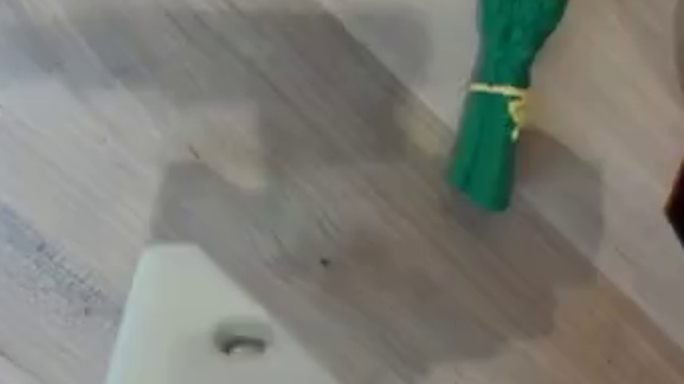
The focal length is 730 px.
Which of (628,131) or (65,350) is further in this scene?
(628,131)

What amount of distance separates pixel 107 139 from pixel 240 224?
0.060m

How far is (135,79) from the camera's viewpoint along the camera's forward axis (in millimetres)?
278

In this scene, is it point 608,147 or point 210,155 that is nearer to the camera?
point 210,155

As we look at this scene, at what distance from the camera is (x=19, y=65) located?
0.271m

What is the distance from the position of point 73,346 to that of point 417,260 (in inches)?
5.44

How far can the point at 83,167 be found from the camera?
277 mm

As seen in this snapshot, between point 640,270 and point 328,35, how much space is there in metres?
0.168

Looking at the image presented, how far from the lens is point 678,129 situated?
318 mm

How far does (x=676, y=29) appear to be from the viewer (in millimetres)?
316

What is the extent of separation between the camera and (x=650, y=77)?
315 millimetres

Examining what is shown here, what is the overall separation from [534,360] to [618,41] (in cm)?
14.1

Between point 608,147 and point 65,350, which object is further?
point 608,147

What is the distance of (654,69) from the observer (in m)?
0.315

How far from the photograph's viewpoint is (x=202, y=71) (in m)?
0.283

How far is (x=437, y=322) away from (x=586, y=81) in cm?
12.0

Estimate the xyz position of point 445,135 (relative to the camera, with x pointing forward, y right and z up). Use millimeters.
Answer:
(301, 43, 23)

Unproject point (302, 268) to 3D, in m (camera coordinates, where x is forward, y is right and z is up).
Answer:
(0.294, -0.016, -0.030)

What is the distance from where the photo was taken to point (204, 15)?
28.1 centimetres

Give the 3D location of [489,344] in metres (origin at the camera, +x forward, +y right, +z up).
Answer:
(0.310, 0.062, -0.064)
